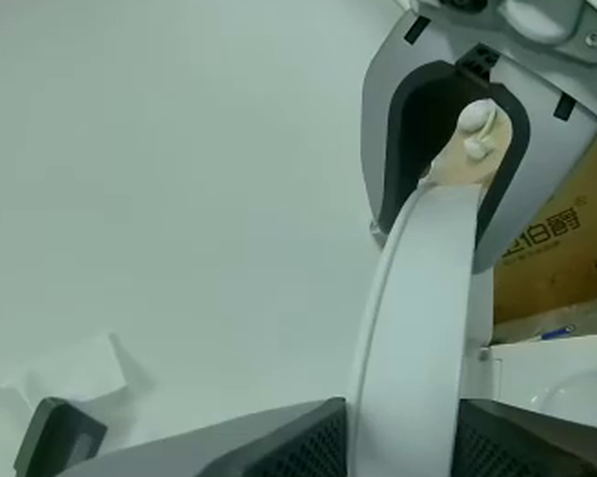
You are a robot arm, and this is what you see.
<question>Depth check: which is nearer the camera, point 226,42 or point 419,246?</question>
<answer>Point 419,246</answer>
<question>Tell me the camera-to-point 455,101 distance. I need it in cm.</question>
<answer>12.1 cm</answer>
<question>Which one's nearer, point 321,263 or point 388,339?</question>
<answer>Point 388,339</answer>
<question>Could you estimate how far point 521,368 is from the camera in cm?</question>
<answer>36.8 cm</answer>
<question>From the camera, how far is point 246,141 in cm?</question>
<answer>79.0 cm</answer>
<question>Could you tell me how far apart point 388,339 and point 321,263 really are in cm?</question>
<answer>64.9 cm</answer>
